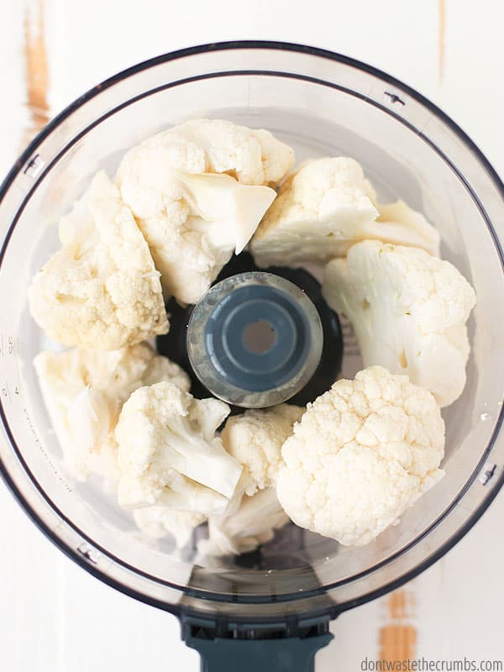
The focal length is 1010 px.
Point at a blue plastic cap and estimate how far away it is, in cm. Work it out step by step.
Pixel: (254, 339)
Edges: (194, 370), (315, 309)
Size in pixels = √((315 - 194)² + (370 - 309)²) = 136 px
Real size ≈ 5.0 cm
Depth = focal length · real size / size in pixels = 1010 · 5.0 / 136 = 37.1 cm
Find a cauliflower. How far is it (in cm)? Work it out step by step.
Pixel: (333, 216)
Edges: (260, 223), (418, 212)
Size in pixels = √((418 - 260)² + (223 - 212)²) = 158 px
Real size ≈ 6.1 cm
Depth = focal length · real size / size in pixels = 1010 · 6.1 / 158 = 39.0 cm
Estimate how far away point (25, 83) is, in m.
0.458
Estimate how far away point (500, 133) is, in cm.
45.3
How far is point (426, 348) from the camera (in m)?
0.377
